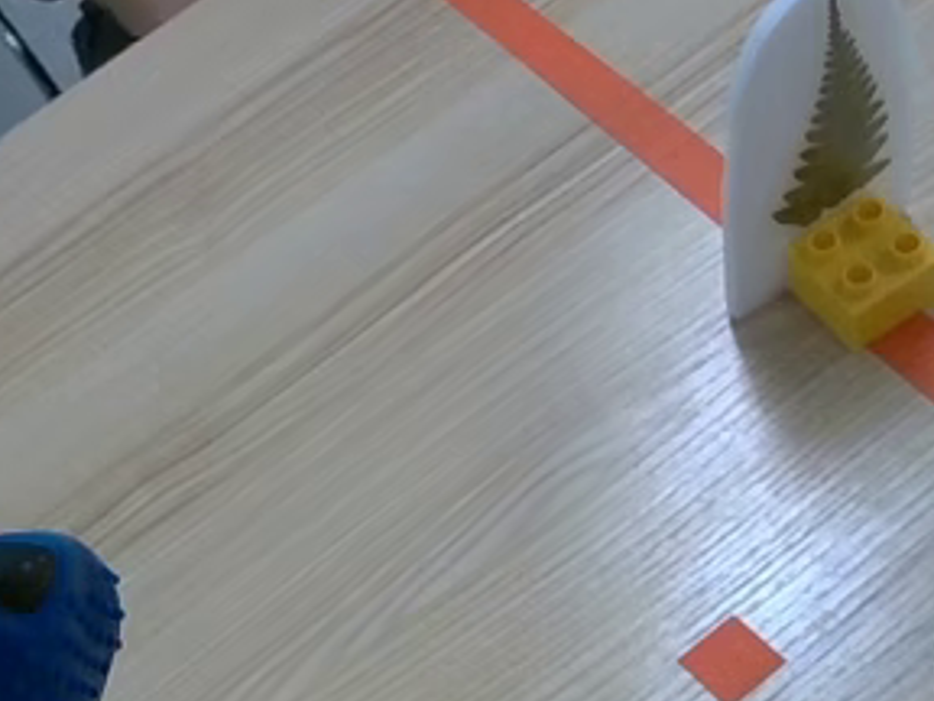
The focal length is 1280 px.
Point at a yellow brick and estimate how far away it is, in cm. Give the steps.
Location: (867, 267)
Edges: (820, 219), (906, 317)
Span in pixels = √((906 − 820)² + (317 − 219)²) = 130 px
True span ≈ 3.8 cm
Depth = focal length × true span ÷ span in pixels = 1280 × 3.8 ÷ 130 = 37.4 cm
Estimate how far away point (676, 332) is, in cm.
39.9
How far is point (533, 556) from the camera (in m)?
0.376
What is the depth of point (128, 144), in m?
0.531
